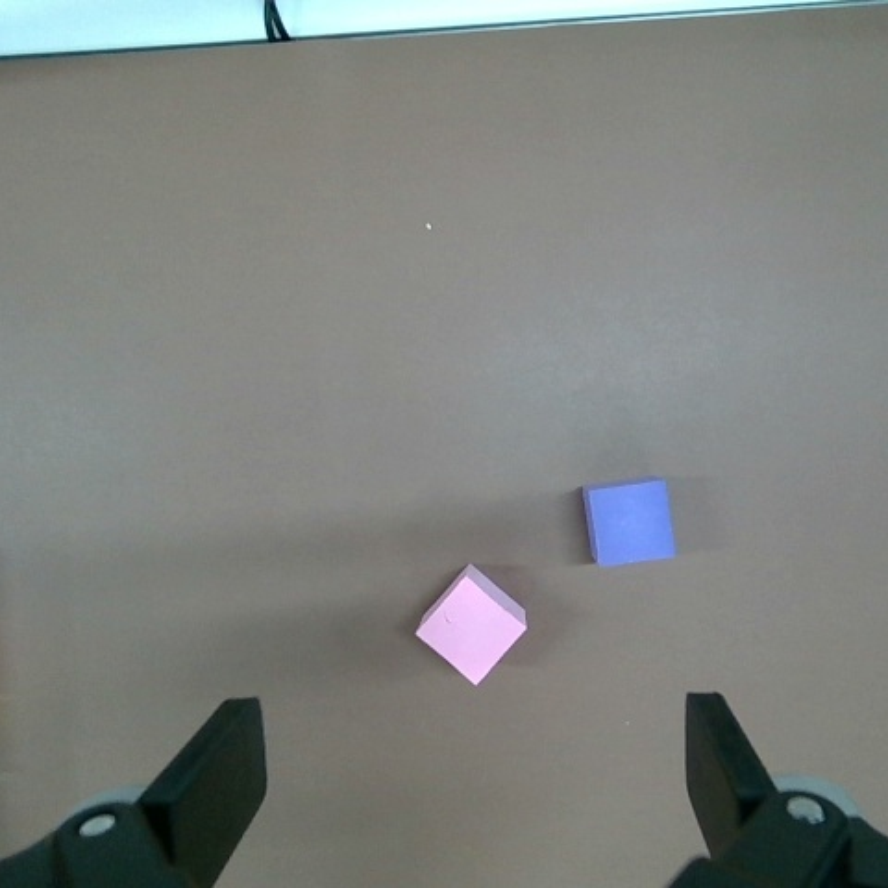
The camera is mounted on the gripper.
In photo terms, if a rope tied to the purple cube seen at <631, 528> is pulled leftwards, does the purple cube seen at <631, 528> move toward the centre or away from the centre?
toward the centre
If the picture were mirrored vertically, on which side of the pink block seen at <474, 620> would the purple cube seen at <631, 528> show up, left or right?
right
